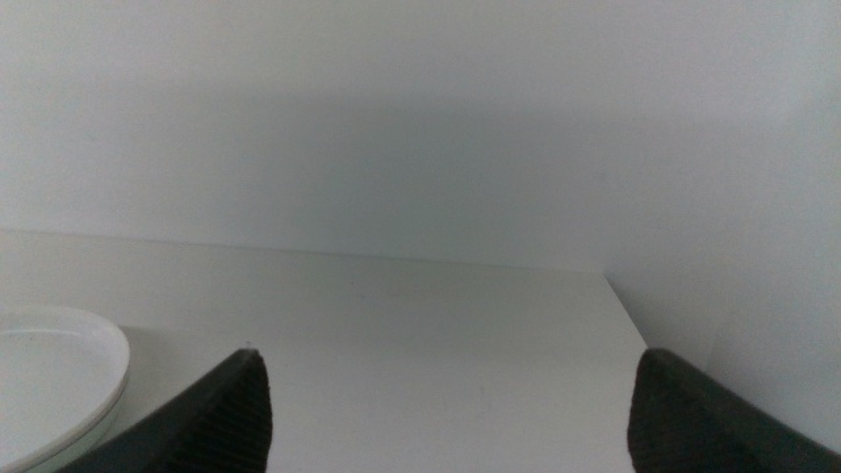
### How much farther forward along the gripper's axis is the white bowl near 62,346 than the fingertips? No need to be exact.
29 cm.

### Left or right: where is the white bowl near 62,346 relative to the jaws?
Left.

